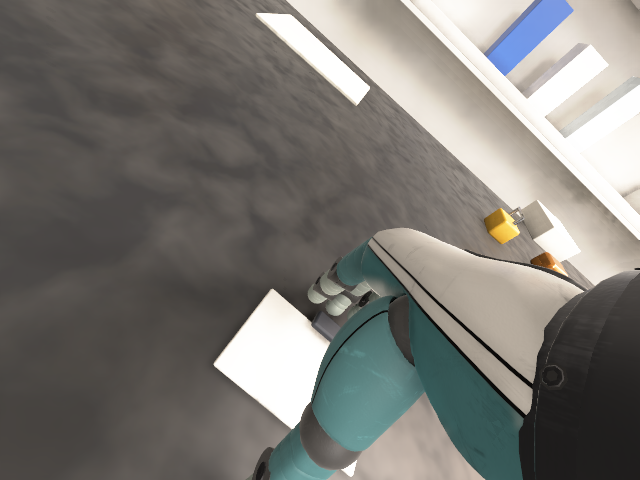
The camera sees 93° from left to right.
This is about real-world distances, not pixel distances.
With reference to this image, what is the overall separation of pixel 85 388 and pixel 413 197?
0.454 m

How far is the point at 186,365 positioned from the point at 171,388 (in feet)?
0.040

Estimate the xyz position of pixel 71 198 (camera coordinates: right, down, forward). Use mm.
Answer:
(-138, -23, 169)

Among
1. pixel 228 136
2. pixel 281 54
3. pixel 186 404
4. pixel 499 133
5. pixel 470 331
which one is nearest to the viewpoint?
pixel 470 331

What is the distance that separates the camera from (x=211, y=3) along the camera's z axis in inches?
18.17

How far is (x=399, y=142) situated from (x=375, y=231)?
348 mm

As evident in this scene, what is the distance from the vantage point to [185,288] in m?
0.177

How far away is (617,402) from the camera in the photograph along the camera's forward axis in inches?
1.38

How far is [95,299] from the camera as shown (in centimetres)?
14.8

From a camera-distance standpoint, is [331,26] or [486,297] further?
[331,26]

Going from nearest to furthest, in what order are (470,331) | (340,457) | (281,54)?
1. (470,331)
2. (340,457)
3. (281,54)

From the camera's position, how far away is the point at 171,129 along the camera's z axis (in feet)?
0.816

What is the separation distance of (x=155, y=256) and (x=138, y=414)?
0.082 meters

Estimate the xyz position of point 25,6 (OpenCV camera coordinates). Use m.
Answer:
(-0.226, -0.179, 0.233)

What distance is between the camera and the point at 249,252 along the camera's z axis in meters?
0.221

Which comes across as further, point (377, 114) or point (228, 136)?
point (377, 114)

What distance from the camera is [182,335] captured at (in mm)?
161

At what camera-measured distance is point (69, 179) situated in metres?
0.175

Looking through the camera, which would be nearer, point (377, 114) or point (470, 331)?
point (470, 331)

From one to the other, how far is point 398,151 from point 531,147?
1.048 metres

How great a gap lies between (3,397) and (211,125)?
0.238 m

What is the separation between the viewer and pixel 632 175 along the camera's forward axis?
4.089 feet

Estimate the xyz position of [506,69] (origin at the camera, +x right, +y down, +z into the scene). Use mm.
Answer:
(612, -560, 998)
